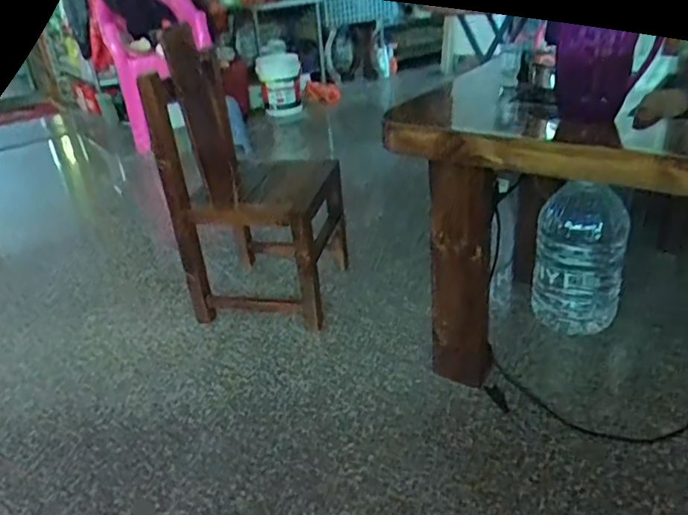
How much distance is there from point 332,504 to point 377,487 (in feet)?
0.348

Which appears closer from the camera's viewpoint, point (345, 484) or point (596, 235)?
point (345, 484)

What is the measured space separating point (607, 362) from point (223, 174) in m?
1.347

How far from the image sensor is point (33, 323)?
208.0cm

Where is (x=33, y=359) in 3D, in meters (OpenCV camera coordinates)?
(-0.987, 0.324, 1.866)

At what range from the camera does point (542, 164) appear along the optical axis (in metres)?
1.091

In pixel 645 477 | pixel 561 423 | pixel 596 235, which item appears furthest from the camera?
pixel 596 235

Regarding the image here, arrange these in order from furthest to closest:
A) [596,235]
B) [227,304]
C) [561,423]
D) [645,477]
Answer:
[227,304] → [596,235] → [561,423] → [645,477]

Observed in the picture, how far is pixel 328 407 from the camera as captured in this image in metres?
1.527

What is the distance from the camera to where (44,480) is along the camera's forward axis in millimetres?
1394

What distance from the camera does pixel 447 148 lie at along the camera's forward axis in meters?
1.258

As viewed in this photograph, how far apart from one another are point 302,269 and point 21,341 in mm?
1009

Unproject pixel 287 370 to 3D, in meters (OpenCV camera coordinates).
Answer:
(-0.163, 0.323, 1.681)

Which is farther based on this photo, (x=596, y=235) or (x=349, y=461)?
(x=596, y=235)

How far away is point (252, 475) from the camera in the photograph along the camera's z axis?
1351 millimetres

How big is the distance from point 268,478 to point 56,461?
1.804 feet

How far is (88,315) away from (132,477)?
33.86 inches

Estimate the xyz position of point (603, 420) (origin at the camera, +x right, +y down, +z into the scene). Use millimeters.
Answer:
(627, 395, 1416)

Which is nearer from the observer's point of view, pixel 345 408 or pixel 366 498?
pixel 366 498

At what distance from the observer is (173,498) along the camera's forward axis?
4.277 feet

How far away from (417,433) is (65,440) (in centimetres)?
90.4

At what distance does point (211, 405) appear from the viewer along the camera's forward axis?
62.26 inches

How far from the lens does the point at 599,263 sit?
1.660m
